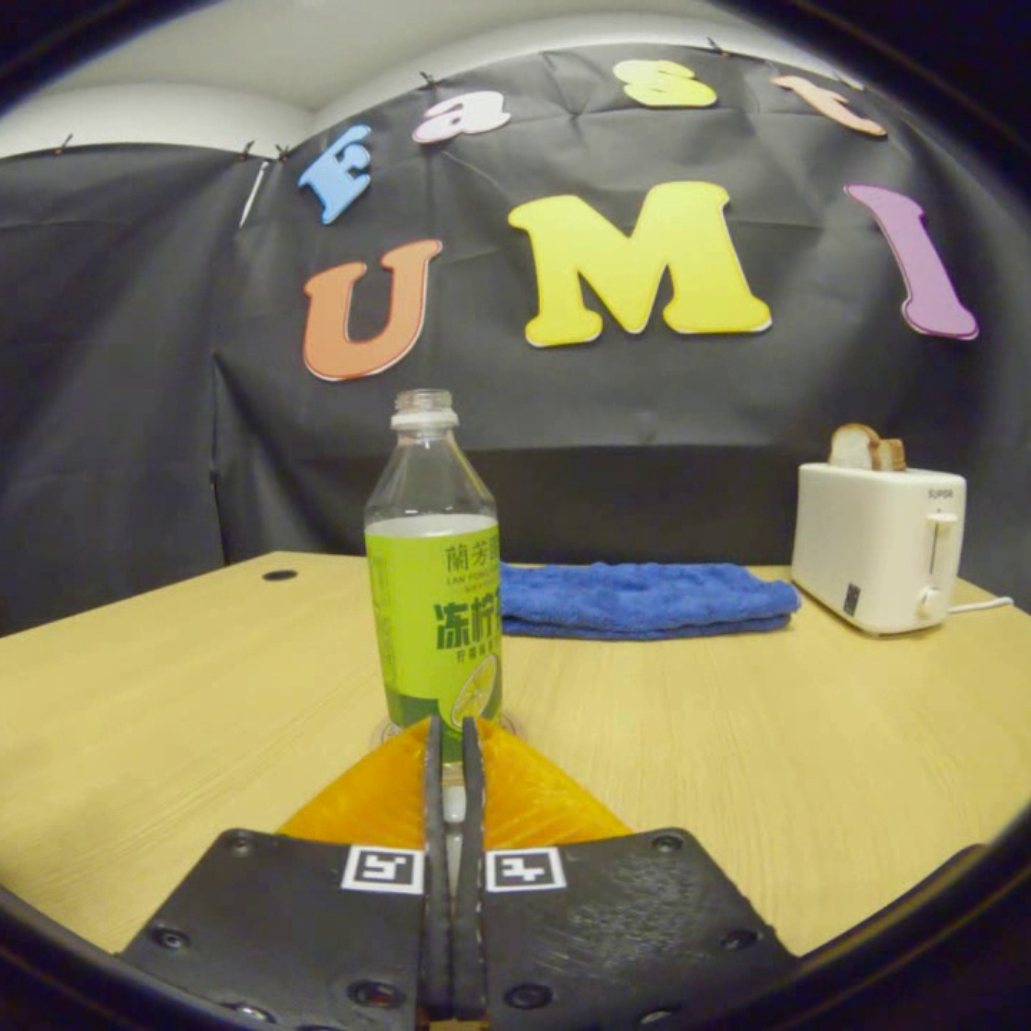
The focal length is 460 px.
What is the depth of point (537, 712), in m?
0.275
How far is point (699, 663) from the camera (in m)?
0.314
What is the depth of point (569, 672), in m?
0.331
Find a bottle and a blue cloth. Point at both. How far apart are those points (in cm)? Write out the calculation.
Bottle: at (430, 513), depth: about 17.9 cm
Blue cloth: at (646, 599), depth: about 41.8 cm
Difference across the image: about 21.4 cm
Depth difference = 41.8 - 17.9 = 23.9 cm
Distance = sqrt(difference across the image^2 + depth difference^2) = sqrt(21.4^2 + 23.9^2) = 32.1 cm
